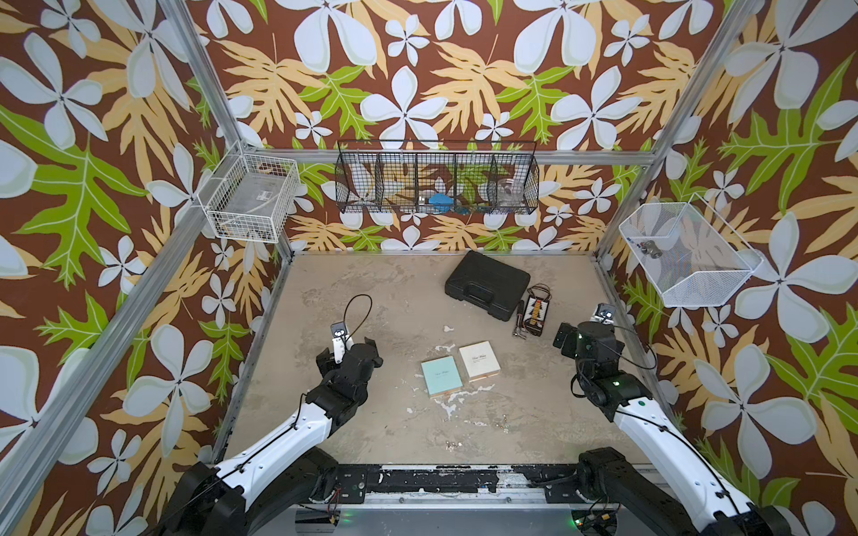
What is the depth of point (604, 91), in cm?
83.7
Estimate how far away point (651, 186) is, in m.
1.00
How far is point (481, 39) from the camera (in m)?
0.74
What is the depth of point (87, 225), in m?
0.52
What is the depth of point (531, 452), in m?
0.81
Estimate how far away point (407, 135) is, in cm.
92.1
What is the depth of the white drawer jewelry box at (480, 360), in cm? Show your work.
Real span ~ 10.3 cm
Edge pixels: (475, 343), (486, 378)
Span in the image = sqrt((486 - 475)**2 + (378 - 343)**2) = 37 px
Focal length ~ 330 px
Distance from the camera = focal length * real span / span in the image = 330 * 10.3 / 37 = 91.9 cm
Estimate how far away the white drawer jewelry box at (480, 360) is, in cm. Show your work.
Real span ~ 10.3 cm
Edge pixels: (463, 366), (497, 355)
Span in the image = sqrt((497 - 463)**2 + (366 - 355)**2) = 36 px
Distance from the camera = focal length * real span / span in the image = 330 * 10.3 / 36 = 94.4 cm
